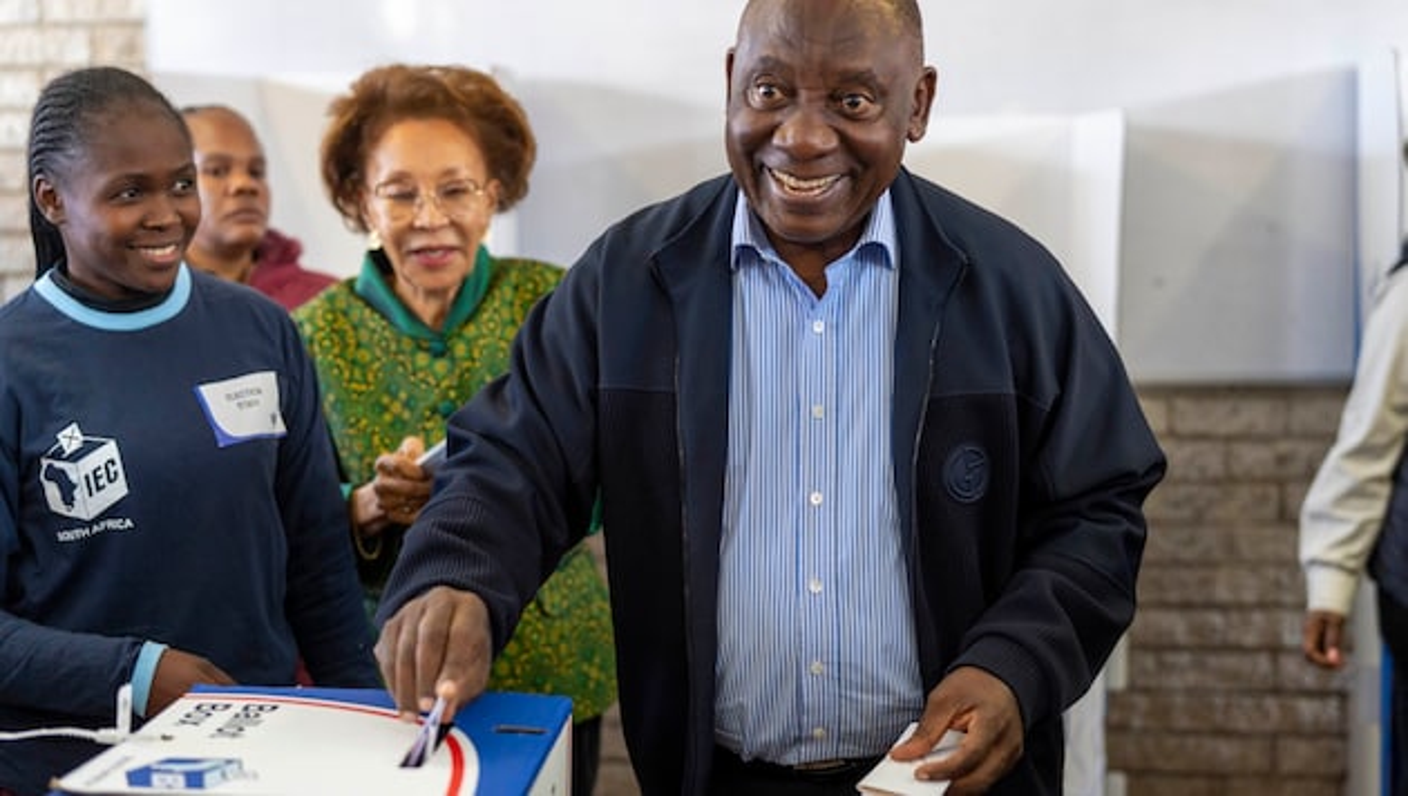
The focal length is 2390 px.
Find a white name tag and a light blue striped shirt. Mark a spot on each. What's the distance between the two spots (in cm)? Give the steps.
White name tag: pixel (244, 408), depth ~ 244.5 cm
Light blue striped shirt: pixel (814, 508), depth ~ 221.4 cm
Difference in the image plane ~ 57.9 cm
Depth difference = 244.5 - 221.4 = 23.1 cm
Distance = sqrt(difference in the image plane**2 + depth difference**2) = sqrt(57.9**2 + 23.1**2) = 62.3 cm
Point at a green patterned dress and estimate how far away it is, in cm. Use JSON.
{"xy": [419, 401], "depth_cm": 287.1}
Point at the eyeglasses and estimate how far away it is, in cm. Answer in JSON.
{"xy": [441, 197], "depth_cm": 296.8}
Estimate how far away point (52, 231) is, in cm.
246.0
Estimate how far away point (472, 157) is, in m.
3.00
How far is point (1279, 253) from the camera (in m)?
3.80
